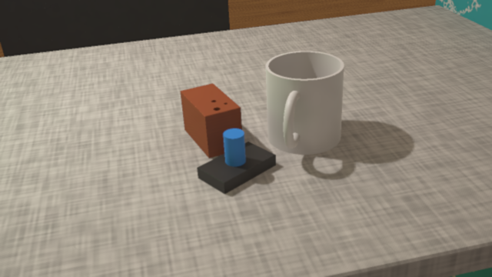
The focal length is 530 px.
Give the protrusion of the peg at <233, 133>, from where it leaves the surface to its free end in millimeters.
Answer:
33
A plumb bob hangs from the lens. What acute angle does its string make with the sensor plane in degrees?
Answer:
29
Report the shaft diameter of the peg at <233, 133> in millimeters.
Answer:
21
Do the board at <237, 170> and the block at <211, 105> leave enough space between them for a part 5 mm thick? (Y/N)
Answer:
Y
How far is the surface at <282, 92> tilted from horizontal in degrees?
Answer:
90
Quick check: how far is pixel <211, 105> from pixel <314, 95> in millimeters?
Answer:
115
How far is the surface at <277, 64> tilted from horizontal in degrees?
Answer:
90
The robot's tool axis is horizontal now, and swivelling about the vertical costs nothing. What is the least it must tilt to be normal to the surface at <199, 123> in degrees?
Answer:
0
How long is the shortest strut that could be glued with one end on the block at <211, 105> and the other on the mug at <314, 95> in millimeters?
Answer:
32
